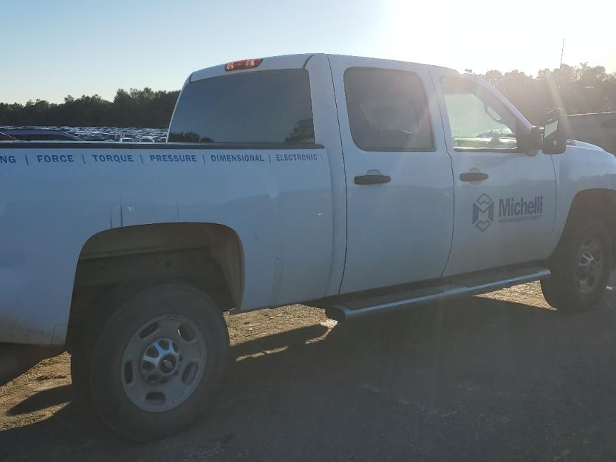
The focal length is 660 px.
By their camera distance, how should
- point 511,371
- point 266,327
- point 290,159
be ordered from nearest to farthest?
1. point 290,159
2. point 511,371
3. point 266,327

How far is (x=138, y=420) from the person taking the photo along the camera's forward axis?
3.46 meters

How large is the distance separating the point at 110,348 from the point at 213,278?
0.88m

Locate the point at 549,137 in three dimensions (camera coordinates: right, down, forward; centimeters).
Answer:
(198, -77, 564)

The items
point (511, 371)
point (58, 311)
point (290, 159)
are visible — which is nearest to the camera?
point (58, 311)

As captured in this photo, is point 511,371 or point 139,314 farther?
point 511,371

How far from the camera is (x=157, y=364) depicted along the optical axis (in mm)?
3539

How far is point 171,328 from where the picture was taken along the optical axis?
3.60m

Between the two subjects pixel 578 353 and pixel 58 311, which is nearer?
pixel 58 311

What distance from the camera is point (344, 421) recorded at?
394cm

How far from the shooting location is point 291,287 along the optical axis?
4.11 m

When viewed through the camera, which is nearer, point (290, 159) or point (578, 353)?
point (290, 159)

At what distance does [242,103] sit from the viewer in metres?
4.81

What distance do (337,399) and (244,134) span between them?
1.95 metres

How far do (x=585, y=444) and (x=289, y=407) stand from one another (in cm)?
168

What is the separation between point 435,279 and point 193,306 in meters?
2.21

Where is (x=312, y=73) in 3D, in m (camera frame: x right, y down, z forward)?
(0.02, -1.04, 4.40)

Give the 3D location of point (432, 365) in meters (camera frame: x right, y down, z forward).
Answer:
(0.93, 1.00, 5.00)

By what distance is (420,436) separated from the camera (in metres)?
3.74

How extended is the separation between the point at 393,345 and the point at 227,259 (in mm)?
2130

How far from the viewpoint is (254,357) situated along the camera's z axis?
521 centimetres

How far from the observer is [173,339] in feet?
11.8

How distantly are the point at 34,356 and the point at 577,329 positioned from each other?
4.62 meters
